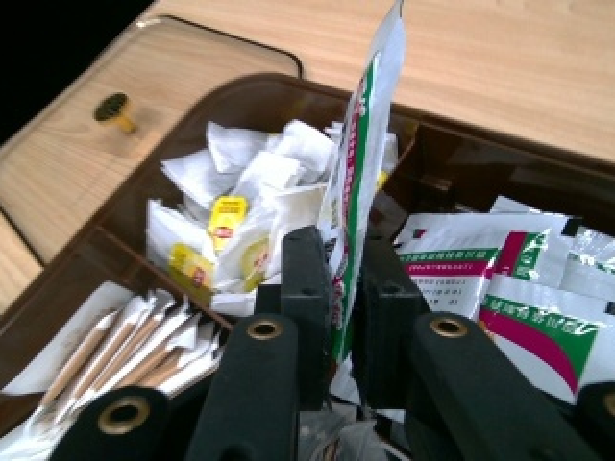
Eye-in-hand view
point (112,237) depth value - 8.7 inches.
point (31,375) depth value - 7.8 inches.
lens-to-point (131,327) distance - 8.3 inches.
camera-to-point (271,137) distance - 10.0 inches.
